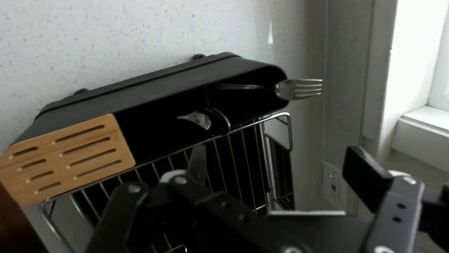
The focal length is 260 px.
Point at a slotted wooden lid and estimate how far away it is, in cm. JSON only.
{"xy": [69, 157], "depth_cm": 24.4}
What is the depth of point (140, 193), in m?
0.10
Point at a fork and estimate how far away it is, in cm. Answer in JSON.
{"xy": [292, 90], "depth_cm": 30.4}
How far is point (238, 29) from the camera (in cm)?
46.1
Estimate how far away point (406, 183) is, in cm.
11.3
